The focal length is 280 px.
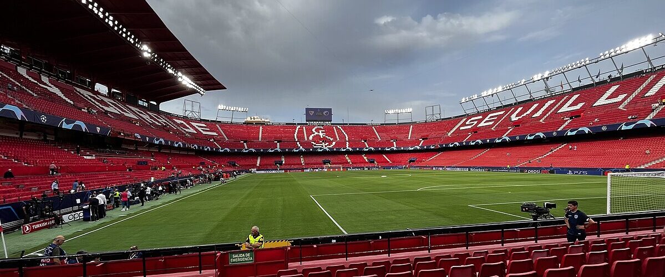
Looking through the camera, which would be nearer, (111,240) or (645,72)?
(111,240)

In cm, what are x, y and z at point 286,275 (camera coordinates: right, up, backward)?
(-74, -221, -452)

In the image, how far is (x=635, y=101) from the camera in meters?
42.2

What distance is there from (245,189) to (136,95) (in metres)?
38.6

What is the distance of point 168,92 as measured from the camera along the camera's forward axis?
176ft

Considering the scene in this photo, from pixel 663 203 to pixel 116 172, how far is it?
39698 mm

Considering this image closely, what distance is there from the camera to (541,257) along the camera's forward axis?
523 cm

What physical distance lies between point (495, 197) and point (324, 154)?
2334 inches

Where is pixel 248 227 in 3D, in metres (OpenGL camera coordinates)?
(-3.72, -3.93, -12.39)

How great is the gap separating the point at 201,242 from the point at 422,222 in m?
8.93

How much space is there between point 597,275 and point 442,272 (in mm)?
2145

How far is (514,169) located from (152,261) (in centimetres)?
5128

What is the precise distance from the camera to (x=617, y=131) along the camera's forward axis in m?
40.7

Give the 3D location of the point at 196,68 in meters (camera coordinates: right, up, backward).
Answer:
(-20.83, 10.63, -42.84)

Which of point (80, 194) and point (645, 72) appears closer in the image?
point (80, 194)

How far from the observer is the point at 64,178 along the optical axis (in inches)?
792

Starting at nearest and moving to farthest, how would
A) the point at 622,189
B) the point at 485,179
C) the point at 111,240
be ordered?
the point at 111,240 < the point at 622,189 < the point at 485,179

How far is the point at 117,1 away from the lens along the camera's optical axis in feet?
80.7

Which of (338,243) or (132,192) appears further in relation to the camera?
(132,192)

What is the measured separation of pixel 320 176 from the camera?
45031mm

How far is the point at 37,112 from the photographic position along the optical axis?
74.2 ft

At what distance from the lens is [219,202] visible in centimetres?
1983

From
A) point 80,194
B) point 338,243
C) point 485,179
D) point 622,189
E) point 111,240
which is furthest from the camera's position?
point 485,179
